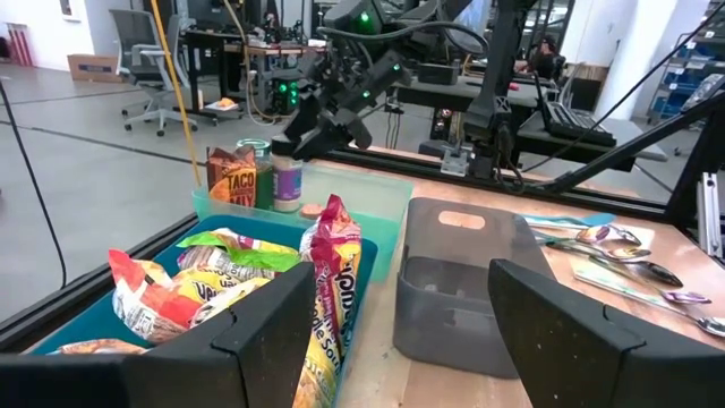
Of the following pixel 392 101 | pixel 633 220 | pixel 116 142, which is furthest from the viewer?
pixel 116 142

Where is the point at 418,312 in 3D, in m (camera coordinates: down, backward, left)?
(0.085, -0.300, -0.044)

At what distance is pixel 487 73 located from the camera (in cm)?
67.9

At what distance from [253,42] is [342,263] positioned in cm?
491.0

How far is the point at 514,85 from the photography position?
4.076ft

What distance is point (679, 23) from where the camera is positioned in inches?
162.42

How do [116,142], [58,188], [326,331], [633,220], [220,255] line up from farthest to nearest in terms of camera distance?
[116,142]
[58,188]
[633,220]
[220,255]
[326,331]

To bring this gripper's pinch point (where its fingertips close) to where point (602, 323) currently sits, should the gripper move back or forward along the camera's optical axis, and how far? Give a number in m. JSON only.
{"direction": "back", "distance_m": 0.045}

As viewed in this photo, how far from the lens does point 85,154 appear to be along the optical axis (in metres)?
3.053

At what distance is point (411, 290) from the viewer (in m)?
0.294

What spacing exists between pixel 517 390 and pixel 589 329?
295mm

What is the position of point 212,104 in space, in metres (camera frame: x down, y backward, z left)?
(-1.243, -4.401, 1.842)

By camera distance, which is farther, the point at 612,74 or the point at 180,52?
the point at 612,74

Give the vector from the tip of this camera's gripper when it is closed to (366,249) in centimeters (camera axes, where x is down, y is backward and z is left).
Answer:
(2.3, -26.6, 0.9)

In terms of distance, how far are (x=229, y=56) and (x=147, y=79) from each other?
4.135 ft

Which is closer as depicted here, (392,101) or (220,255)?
(220,255)

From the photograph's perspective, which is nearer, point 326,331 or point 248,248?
point 326,331

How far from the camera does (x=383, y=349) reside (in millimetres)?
338

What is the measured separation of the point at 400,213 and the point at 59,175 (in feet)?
10.164

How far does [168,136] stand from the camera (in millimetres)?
3642

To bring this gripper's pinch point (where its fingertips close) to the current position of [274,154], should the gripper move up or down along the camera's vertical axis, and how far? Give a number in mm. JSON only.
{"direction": "up", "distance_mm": 95}

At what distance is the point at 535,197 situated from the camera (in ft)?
2.389

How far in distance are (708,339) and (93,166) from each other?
3.546 metres

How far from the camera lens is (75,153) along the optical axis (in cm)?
302.9

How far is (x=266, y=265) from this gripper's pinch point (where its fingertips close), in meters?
0.198

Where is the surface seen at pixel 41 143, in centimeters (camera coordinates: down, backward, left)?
(-56.4, -316.1, 282.1)

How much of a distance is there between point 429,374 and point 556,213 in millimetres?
477
